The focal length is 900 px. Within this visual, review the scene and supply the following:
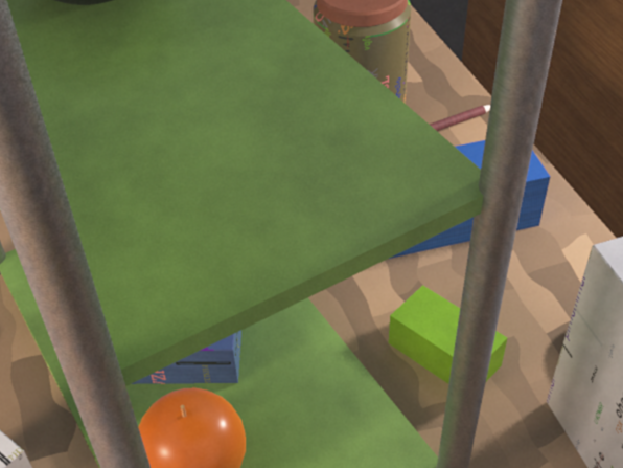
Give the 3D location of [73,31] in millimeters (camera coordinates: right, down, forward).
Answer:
(-139, -118, 525)

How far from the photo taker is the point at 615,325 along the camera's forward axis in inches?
21.35

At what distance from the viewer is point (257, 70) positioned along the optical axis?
493 millimetres

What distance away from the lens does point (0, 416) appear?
26.21 inches

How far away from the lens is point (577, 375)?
0.605m

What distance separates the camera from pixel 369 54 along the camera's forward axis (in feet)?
2.606

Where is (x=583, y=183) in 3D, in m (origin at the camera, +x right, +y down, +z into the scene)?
(0.349, -0.064, 1.174)

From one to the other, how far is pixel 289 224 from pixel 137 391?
307mm

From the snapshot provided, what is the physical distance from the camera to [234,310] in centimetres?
37.5

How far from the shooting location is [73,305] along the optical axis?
0.997 ft

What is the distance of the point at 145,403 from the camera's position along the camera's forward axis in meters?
0.657

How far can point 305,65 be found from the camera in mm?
495

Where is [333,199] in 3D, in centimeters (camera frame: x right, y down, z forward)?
(1.0, -1.6, 42.0)
